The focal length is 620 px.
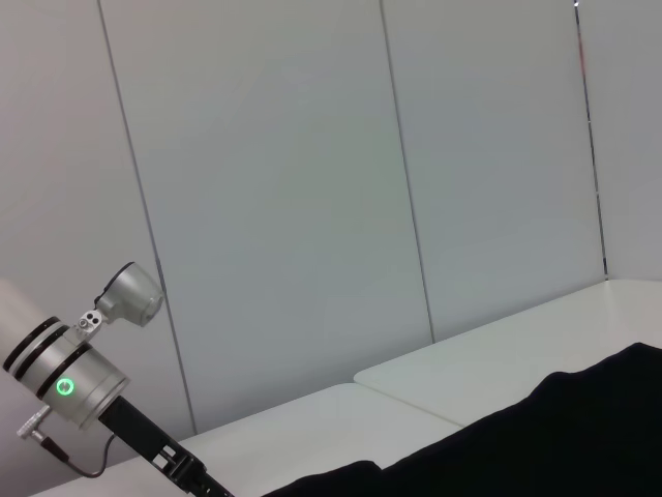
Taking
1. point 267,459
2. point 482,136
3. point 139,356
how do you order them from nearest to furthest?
point 267,459, point 139,356, point 482,136

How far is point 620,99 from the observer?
1065mm

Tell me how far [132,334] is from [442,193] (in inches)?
20.16

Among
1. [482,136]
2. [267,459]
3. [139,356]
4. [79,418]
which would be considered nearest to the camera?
[79,418]

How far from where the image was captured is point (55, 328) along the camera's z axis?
1.662 feet

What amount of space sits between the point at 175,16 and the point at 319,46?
20.0 centimetres

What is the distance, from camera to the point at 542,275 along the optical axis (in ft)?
3.631

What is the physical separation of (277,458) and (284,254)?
1.008 ft

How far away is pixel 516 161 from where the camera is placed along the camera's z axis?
1.060m

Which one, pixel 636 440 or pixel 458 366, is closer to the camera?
pixel 636 440

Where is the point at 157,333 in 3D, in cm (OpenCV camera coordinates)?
(-23.7, 11.1, 83.5)

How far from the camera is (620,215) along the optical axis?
3.675 feet

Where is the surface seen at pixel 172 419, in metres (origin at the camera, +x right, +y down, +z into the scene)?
(-0.222, 0.229, 0.851)

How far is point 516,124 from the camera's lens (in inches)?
41.44

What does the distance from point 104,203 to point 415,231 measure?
1.508 ft

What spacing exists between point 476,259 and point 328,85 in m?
0.377

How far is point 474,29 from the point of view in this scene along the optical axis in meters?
1.001

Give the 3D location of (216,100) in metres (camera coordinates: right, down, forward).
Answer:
(-0.160, -0.199, 0.839)

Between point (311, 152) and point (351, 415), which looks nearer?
point (351, 415)

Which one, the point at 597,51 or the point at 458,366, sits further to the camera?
the point at 597,51

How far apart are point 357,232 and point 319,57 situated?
0.258 meters

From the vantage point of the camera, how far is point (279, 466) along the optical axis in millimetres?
667

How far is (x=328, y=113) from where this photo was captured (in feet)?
2.981
